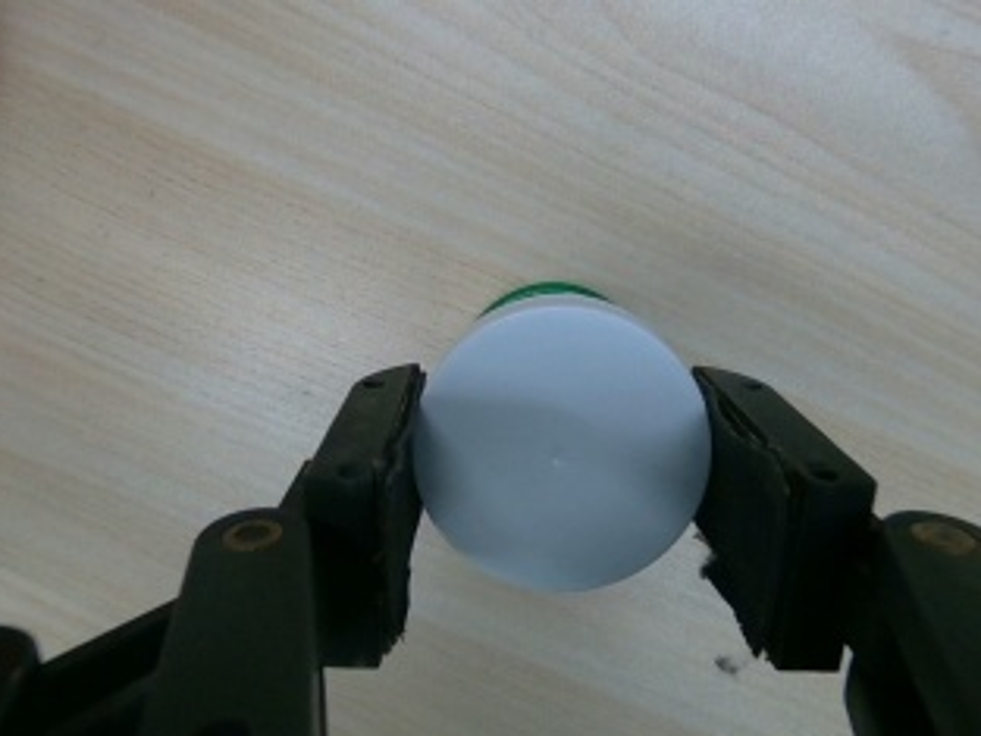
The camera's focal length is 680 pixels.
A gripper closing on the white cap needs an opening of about 3.9 cm.
